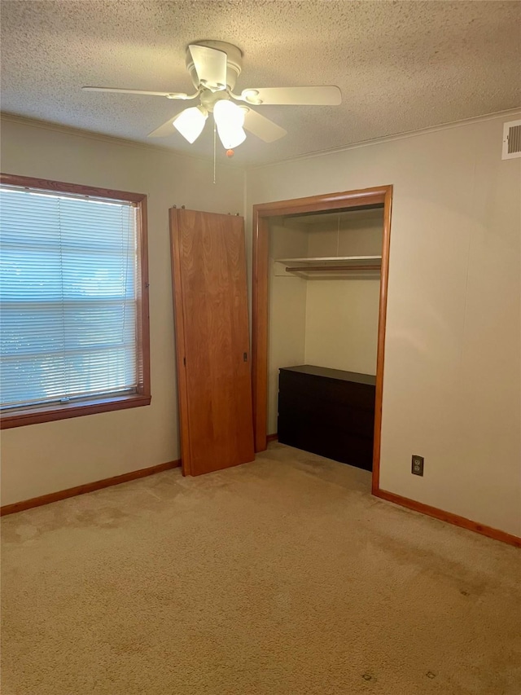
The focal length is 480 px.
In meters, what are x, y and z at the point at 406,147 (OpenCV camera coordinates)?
(0.98, -1.34, 3.21)

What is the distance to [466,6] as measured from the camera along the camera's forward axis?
1.70 meters

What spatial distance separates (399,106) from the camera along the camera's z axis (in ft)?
8.87

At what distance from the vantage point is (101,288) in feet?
11.6

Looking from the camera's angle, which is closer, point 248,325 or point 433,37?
point 433,37

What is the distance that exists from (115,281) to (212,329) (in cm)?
87

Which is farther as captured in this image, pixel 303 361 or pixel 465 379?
pixel 303 361

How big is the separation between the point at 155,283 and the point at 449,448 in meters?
2.46

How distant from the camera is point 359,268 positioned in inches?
170

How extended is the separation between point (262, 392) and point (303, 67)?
2.85 metres

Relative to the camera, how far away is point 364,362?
4.52m

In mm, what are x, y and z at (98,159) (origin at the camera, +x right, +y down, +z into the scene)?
(-1144, -1332, 3393)

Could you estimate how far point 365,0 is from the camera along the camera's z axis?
168 centimetres

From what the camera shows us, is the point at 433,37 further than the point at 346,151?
No

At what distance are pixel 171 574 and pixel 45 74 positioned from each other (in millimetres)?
2607

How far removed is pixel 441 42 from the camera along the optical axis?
1970 mm

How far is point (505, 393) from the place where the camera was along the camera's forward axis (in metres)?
2.86

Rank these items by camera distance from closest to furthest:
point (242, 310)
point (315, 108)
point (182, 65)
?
point (182, 65) → point (315, 108) → point (242, 310)

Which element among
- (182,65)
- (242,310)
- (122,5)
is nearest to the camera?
(122,5)

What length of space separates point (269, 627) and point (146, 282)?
2520mm

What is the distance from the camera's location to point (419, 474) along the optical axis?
10.8ft

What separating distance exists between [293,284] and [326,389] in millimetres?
1175

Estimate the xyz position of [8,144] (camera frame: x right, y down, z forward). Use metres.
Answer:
(-1.58, -1.27, 3.01)
